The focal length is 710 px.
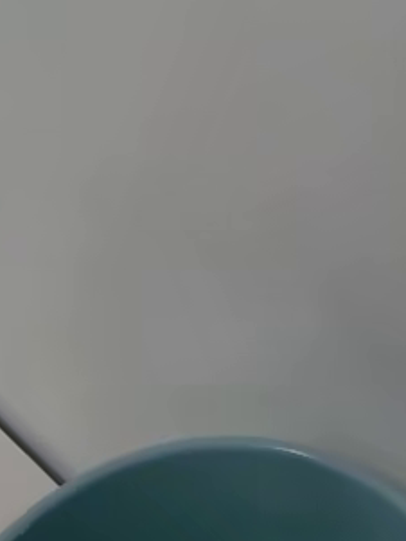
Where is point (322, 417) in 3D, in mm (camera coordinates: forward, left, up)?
(269, -44, -53)

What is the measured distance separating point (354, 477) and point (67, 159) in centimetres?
18.2

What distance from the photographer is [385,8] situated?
0.166 meters

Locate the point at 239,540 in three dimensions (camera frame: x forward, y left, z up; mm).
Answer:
(277, -14, -98)

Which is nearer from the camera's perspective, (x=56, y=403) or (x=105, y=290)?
(x=105, y=290)

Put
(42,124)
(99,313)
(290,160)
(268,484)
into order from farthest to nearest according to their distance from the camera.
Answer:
(99,313) > (42,124) > (268,484) > (290,160)

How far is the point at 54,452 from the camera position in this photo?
1.718 ft

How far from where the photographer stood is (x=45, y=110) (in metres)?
0.318

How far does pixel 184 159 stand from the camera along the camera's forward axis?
10.09 inches

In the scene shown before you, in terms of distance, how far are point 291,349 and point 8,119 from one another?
0.188m

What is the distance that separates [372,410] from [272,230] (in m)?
0.069

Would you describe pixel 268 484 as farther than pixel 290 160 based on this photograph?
Yes

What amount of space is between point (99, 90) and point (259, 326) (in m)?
0.111

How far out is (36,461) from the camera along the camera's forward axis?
0.578 metres

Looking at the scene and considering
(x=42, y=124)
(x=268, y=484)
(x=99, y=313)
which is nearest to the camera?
(x=268, y=484)

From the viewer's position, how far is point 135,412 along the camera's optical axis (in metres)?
0.387

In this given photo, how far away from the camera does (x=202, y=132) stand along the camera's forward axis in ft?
0.790

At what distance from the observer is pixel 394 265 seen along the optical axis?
0.675 ft

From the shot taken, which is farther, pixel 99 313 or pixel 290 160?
pixel 99 313

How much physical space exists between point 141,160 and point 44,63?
6.8cm

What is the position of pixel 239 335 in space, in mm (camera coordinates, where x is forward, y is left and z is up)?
(283, -14, -24)

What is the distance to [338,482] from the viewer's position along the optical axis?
24.6 centimetres

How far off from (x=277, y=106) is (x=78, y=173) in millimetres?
138
